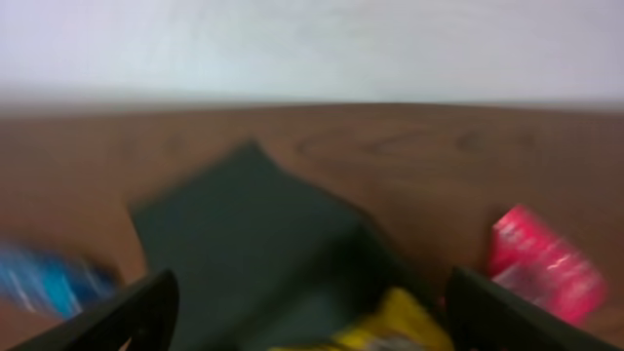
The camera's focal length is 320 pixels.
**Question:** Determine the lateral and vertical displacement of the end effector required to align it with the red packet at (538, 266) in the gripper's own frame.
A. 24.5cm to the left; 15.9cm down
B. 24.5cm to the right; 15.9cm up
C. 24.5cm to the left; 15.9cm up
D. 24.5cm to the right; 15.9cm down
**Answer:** D

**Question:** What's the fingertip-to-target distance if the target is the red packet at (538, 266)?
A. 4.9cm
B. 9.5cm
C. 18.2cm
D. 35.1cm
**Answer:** D

